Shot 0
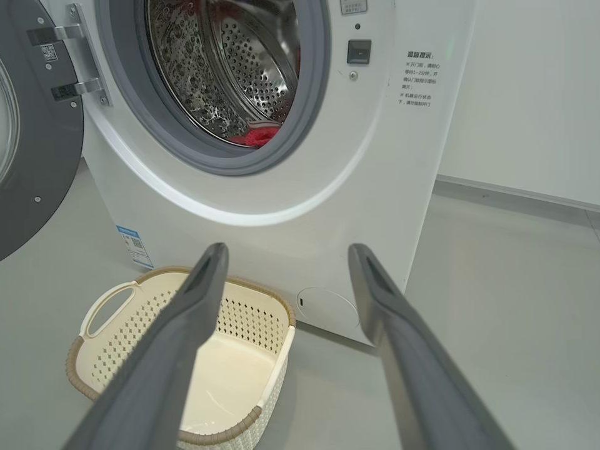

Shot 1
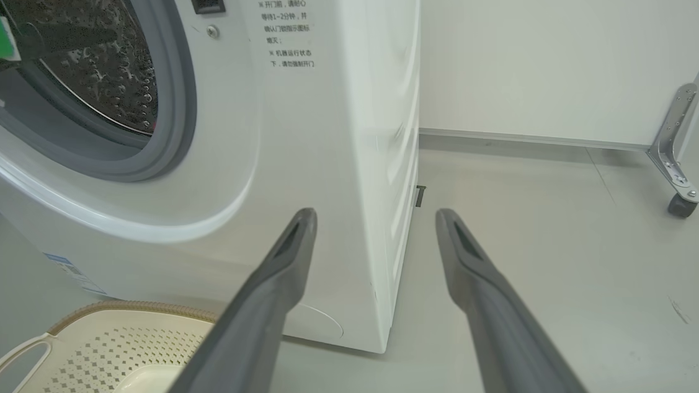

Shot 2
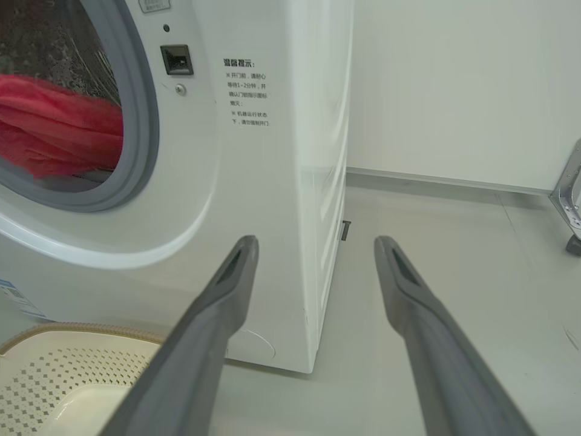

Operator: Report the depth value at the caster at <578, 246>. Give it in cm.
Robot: Around 63.1 cm.
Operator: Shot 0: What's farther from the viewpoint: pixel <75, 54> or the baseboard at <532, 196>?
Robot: The baseboard at <532, 196> lies farther out.
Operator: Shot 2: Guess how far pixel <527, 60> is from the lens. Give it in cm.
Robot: The depth is 59.6 cm.
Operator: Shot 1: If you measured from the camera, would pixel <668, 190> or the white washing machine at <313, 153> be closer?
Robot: Going with the white washing machine at <313, 153>.
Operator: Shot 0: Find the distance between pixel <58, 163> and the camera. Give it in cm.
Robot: 41.3 cm or so.
